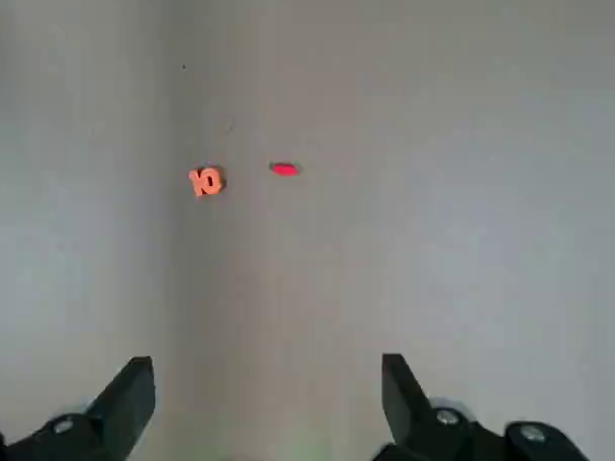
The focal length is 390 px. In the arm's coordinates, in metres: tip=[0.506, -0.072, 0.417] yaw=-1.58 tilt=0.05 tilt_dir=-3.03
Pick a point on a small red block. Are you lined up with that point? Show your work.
Small red block: pixel (281, 168)
Where the gripper would land: (285, 209)
Gap right in the picture ≈ -0.006 m
Gap up in the picture ≈ 0.060 m
Picture right, in the arm's axes = (cos(yaw), sin(yaw)) = (cos(-1.58), sin(-1.58)) = (-0.009, -1.000)
Picture up, in the arm's axes = (-sin(yaw), cos(yaw)) = (1.000, -0.009)
Move = gap right * picture right + gap up * picture up = -0.006 * (-0.009, -1.000) + 0.060 * (1.000, -0.009) = (0.060, 0.005) m
Goal = tip + move = (0.506, -0.072) + (0.060, 0.005) = (0.566, -0.067) m
Length of the move = sqrt(0.060^2 + 0.005^2) = 0.060 m
Lined up (within 0.02 m)? 0.060 >= 0.02, so no
